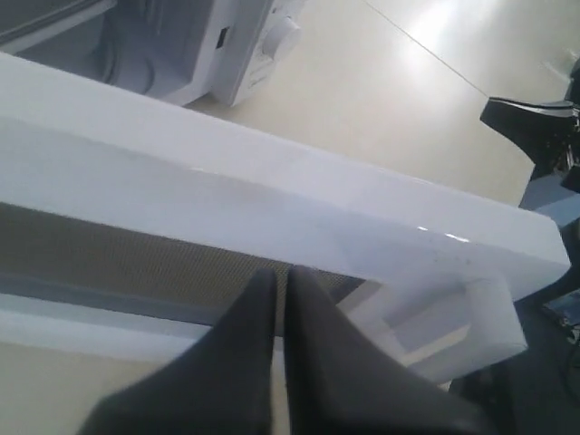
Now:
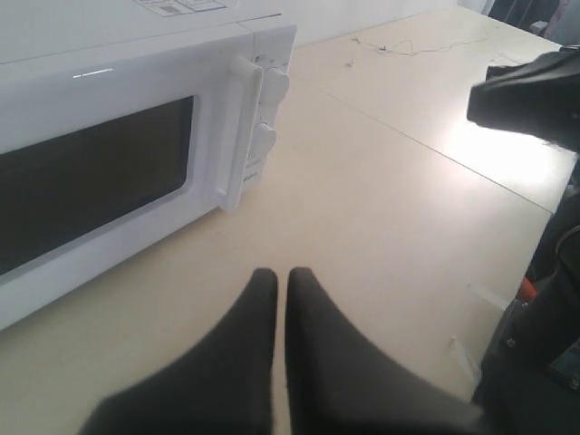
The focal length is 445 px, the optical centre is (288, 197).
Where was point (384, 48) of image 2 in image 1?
out of view
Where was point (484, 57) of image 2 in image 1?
out of view
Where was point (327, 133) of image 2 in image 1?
[331, 29]
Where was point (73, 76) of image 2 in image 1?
out of view
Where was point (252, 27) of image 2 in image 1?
out of view
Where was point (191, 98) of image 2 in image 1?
out of view
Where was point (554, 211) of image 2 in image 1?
hidden
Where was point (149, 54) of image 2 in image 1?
out of view
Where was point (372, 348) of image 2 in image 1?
on the gripper
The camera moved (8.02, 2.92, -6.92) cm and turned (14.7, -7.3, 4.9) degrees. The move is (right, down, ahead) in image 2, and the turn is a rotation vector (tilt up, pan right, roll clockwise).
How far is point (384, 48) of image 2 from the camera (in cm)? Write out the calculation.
Same point in image 1: out of view, so can't triangulate
Depth ≈ 126.7 cm
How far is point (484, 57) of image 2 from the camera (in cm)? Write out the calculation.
Same point in image 1: out of view, so can't triangulate
Depth ≈ 135.7 cm
